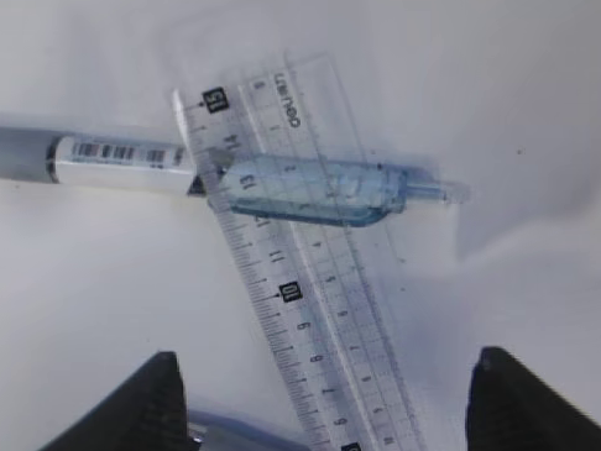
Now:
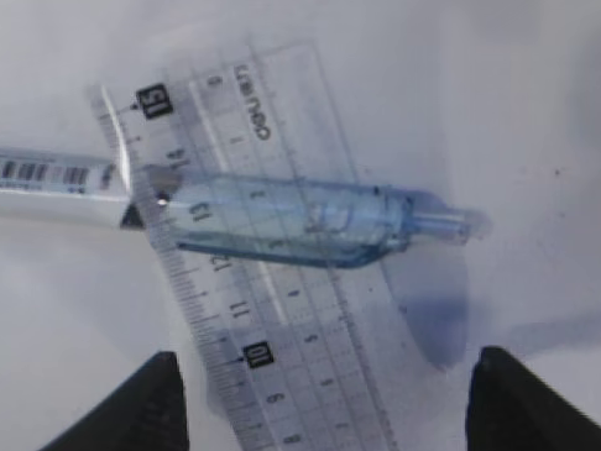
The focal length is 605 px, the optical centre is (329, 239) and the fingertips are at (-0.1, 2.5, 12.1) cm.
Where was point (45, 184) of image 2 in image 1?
[133, 162]
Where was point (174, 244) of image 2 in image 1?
[229, 206]
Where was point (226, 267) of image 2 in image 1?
[266, 224]
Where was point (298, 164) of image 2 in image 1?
[321, 146]
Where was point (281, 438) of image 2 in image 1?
[308, 357]
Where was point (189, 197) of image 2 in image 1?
[239, 171]
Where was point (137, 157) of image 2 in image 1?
[202, 141]
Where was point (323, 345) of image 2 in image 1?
[339, 285]
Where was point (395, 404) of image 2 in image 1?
[396, 333]
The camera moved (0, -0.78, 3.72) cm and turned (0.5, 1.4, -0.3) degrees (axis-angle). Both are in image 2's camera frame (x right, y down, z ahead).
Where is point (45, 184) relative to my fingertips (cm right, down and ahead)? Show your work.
Match in image 1: (133, 162)
Lens distortion: small
Without the rotation = (133, 162) rotated by (-0.5, -1.4, 0.3) degrees = (117, 166)
Parallax in x = 117 − 45 = 72 px
Pixels from centre = 117 − 329 = -212 px
Depth = (focal length × move right − pixels from centre × move ahead) ÷ parallax = (605 × 0 − (-212) × 3.72) ÷ 72 = (0 − (-788.64)) ÷ 72 = 788.64 ÷ 72 = 11.0 cm
Right of the camera = (x − centre x) × depth ÷ focal length = (45 − 329) × 11.0 ÷ 605 = -5.2 cm
Down from the camera = (y − centre y) × depth ÷ focal length = (184 − 239) × 11.0 ÷ 605 = -1.0 cm
From the fingertips = (right, down, depth) − fingertips = (-5.2, -1.0, 11.0) − (-0.1, 2.5, 12.1) = (-5.1, -3.5, -1.1) cm
Between the fingers? no
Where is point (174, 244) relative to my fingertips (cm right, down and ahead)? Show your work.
Match in image 1: (229, 206)
Lens distortion: small
Without the rotation = (229, 206) rotated by (-0.5, -1.4, 0.3) degrees = (214, 211)
Parallax in x = 214 − 174 = 40 px
Pixels from centre = 214 − 329 = -115 px
Depth = (focal length × move right − pixels from centre × move ahead) ÷ parallax = (605 × 0 − (-115) × 3.72) ÷ 40 = (0 − (-427.8)) ÷ 40 = 427.8 ÷ 40 = 10.7 cm
Right of the camera = (x − centre x) × depth ÷ focal length = (174 − 329) × 10.7 ÷ 605 = -2.7 cm
Down from the camera = (y − centre y) × depth ÷ focal length = (244 − 239) × 10.7 ÷ 605 = 0.1 cm
From the fingertips = (right, down, depth) − fingertips = (-2.7, 0.1, 10.7) − (-0.1, 2.5, 12.1) = (-2.6, -2.4, -1.4) cm
Between the fingers? no
